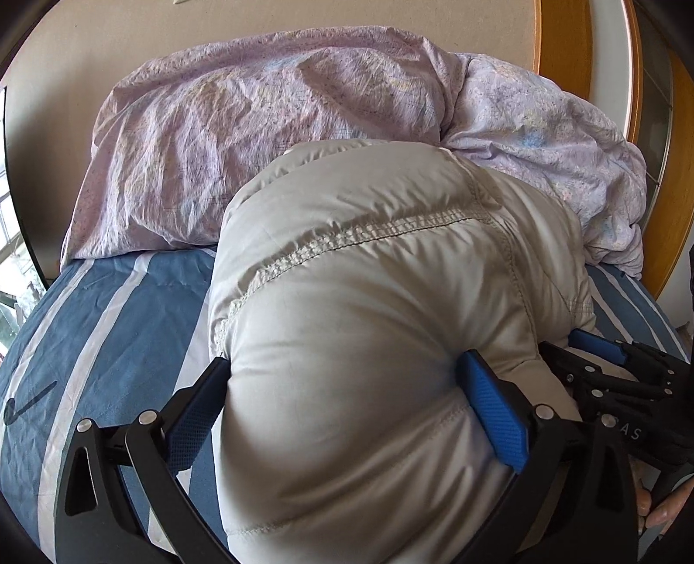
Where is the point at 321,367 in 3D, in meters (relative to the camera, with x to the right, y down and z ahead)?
(-0.009, 0.030, 0.091)

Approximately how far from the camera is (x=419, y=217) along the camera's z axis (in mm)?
117

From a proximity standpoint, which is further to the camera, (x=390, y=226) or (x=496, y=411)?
(x=390, y=226)

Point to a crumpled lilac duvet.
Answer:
(259, 129)

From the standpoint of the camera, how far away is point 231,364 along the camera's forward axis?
0.108m

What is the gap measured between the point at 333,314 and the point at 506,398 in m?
0.071

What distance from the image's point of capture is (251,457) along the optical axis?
3.17 inches

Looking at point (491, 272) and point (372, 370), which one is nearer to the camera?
point (372, 370)

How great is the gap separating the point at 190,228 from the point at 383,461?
284 mm

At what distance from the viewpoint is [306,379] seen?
9.0 centimetres

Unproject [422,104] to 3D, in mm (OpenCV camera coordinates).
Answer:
(93, -217, 269)

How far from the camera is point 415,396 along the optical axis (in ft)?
0.323

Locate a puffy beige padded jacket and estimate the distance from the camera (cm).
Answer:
(369, 282), 10.5 cm

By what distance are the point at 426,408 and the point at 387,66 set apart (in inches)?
13.82

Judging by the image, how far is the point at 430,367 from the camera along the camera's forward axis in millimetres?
105

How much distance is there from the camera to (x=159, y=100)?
240mm

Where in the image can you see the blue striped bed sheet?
(107, 326)

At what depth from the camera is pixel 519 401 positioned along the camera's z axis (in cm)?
7.2

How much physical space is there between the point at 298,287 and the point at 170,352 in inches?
6.34

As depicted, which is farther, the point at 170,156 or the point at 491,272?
the point at 170,156
